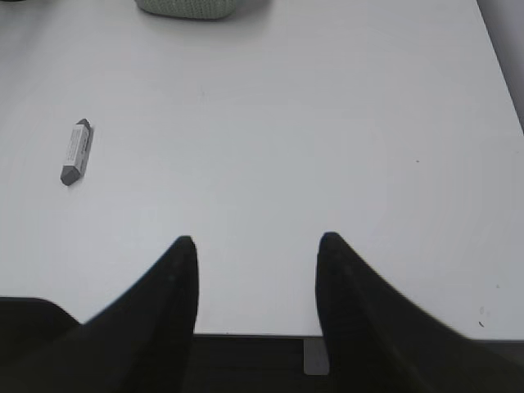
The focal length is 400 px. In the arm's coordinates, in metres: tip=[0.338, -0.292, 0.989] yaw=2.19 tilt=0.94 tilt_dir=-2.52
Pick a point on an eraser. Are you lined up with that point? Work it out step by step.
Eraser: at (75, 161)
Where the gripper would land if it went straight down: (258, 351)
Error right in the image: about -0.158 m
Error up in the image: about 0.154 m
Image right, in the arm's axes = (cos(yaw), sin(yaw)) = (cos(2.19), sin(2.19)) = (-0.580, 0.814)
Image up, in the arm's axes = (-sin(yaw), cos(yaw)) = (-0.814, -0.580)
Move = error right * image right + error up * image up = -0.158 * (-0.580, 0.814) + 0.154 * (-0.814, -0.580) = (-0.034, -0.218) m
New position = tip + move = (0.338, -0.292) + (-0.034, -0.218) = (0.304, -0.510) m
Length of the move = sqrt((-0.034)^2 + (-0.218)^2) = 0.221 m
Lined up (within 0.02 m)? 0.221 >= 0.02, so no
